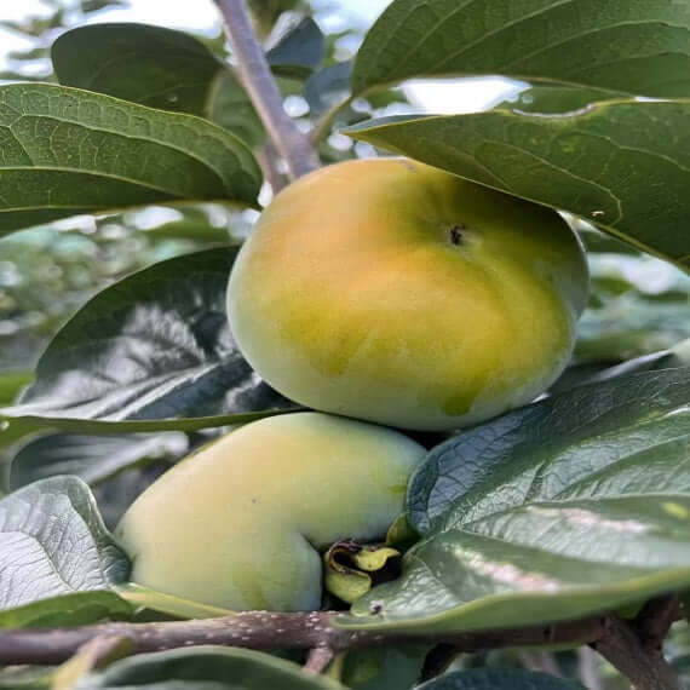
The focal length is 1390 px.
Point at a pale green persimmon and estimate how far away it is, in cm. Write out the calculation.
Position in the image: (407, 294)
Endpoints: (230, 282), (584, 306)
Apparent span = √((584 - 230)² + (306 - 282)²) = 355 px
Physical span ≈ 7.3 cm
Distance = focal length · physical span / apparent span = 1390 · 7.3 / 355 = 28.6 cm
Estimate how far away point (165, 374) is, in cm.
35.1
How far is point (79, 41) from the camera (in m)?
0.38
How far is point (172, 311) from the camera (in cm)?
35.9
